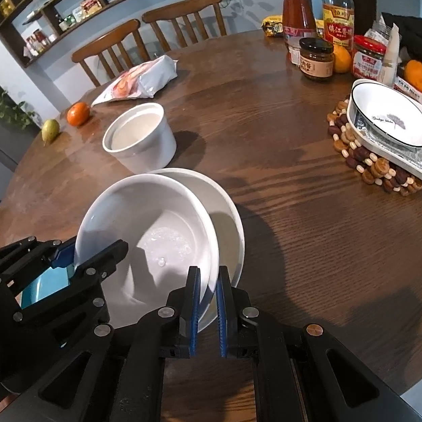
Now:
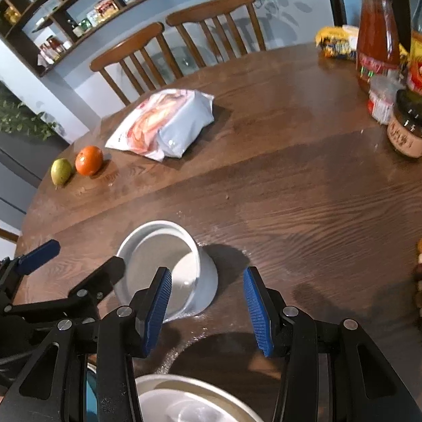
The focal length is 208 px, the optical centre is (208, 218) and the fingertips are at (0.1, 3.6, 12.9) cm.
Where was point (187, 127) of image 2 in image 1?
[158, 76]
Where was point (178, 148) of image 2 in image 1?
[151, 90]
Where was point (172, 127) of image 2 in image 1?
[148, 75]
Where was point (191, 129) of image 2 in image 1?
[161, 78]
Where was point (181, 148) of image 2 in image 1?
[153, 90]
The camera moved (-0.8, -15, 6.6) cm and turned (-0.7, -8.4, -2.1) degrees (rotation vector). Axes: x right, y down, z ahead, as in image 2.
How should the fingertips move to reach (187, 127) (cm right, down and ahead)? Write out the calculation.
Same point in image 1: (158, 76)
Lens distortion: too large to triangulate
Estimated depth ~ 25.6 cm
Right of the camera ~ -2.8 cm
Down from the camera ~ -12.0 cm
Offset = (right, down, depth) - fingertips = (-2.8, -12.0, 25.6) - (0.1, 3.6, 12.9) = (-2.9, -15.6, 12.7) cm
Would closing now pinch that exact spot? no
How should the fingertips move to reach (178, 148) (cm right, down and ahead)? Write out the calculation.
Same point in image 1: (151, 90)
Lens distortion: too large to triangulate
Estimated depth ~ 26.4 cm
Right of the camera ~ -3.9 cm
Down from the camera ~ -9.2 cm
Offset = (right, down, depth) - fingertips = (-3.9, -9.2, 26.4) - (0.1, 3.6, 12.9) = (-4.0, -12.8, 13.5) cm
Would closing now pinch that exact spot? no
